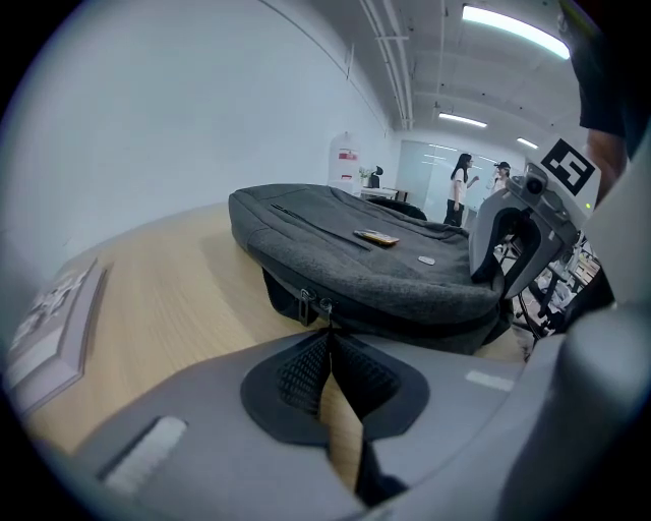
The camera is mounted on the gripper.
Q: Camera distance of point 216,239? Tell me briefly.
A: 10 inches, roughly.
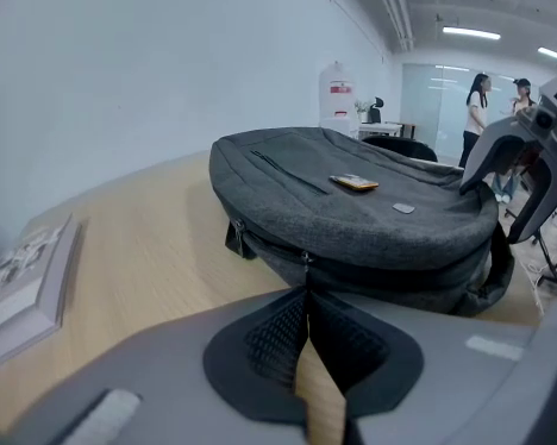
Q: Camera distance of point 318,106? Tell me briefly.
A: 50 inches, roughly.
